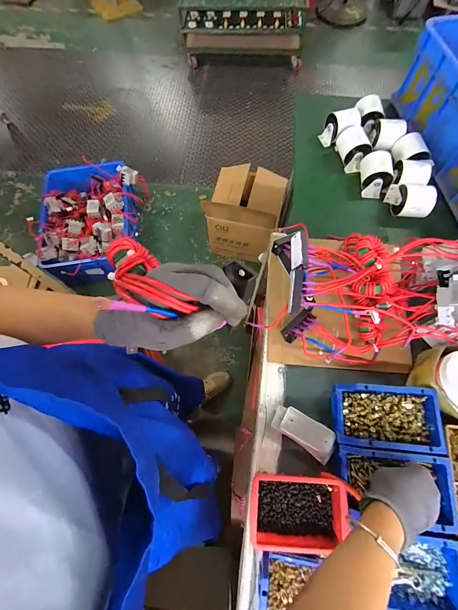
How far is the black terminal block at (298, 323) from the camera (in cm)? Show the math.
Edges: (282, 337), (312, 308)
True span ≈ 8.4 cm
Span in the image = √((312 - 282)² + (337 - 308)²) = 42 px
Focal length ≈ 280 px
Depth = focal length · true span / span in the image = 280 · 8.4 / 42 = 56.0 cm
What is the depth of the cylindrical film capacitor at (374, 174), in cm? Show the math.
Edges: (376, 150), (376, 199)
True span ≈ 13.3 cm
Span in the image = 199 - 150 = 49 px
Depth = focal length · true span / span in the image = 280 · 13.3 / 49 = 76.0 cm
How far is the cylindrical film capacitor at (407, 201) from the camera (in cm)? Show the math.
Edges: (383, 199), (436, 202)
True span ≈ 13.9 cm
Span in the image = √((436 - 383)² + (202 - 199)²) = 53 px
Depth = focal length · true span / span in the image = 280 · 13.9 / 53 = 73.4 cm
